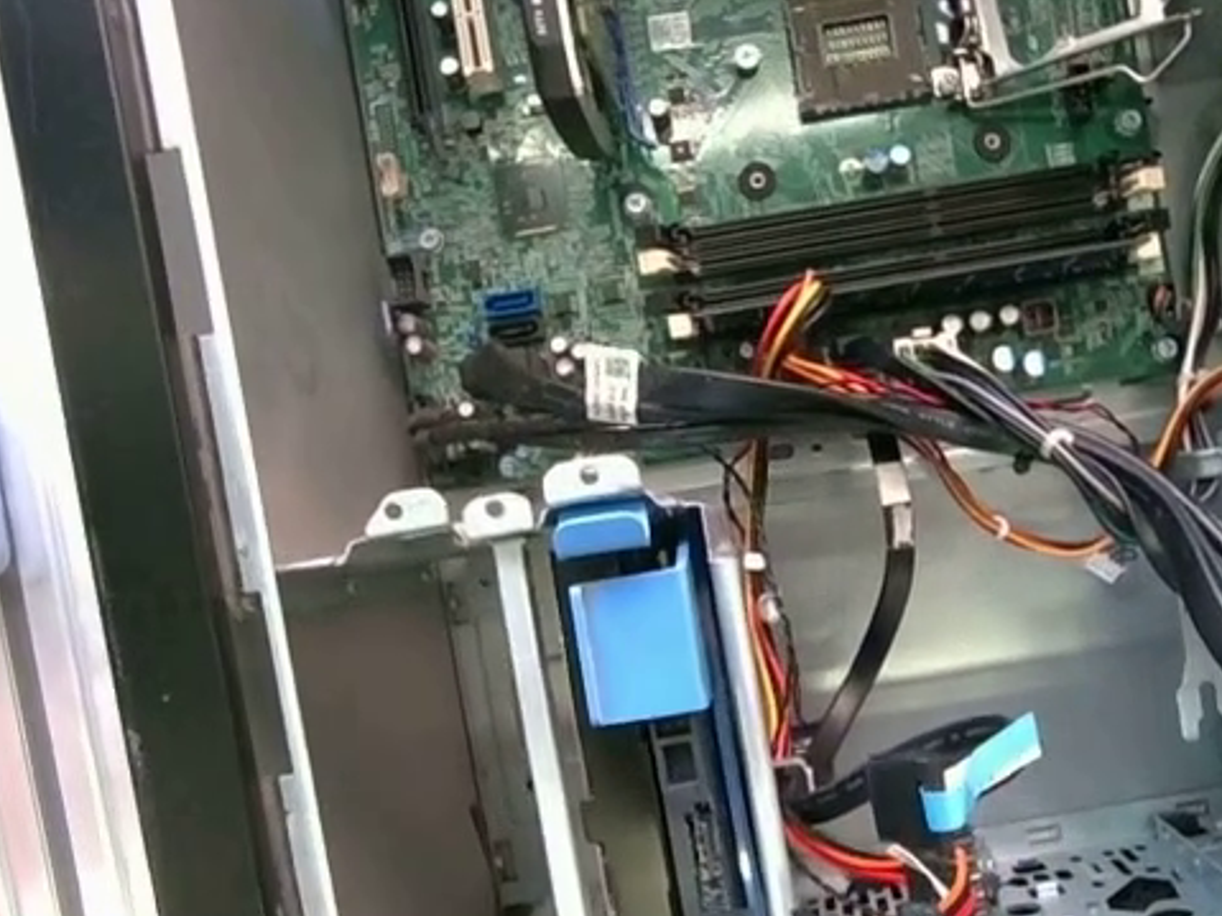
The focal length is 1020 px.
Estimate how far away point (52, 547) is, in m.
0.342
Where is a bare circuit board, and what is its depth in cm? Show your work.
Position in the image: (764, 118)
Edges: (375, 174), (1153, 148)
Size in pixels = sqrt((1153 - 375)**2 + (174 - 148)**2) = 778 px
Physical size ~ 24.3 cm
Distance from the camera = focal length * physical size / size in pixels = 1020 * 24.3 / 778 = 31.9 cm
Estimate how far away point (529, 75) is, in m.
0.318
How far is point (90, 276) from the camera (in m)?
0.164
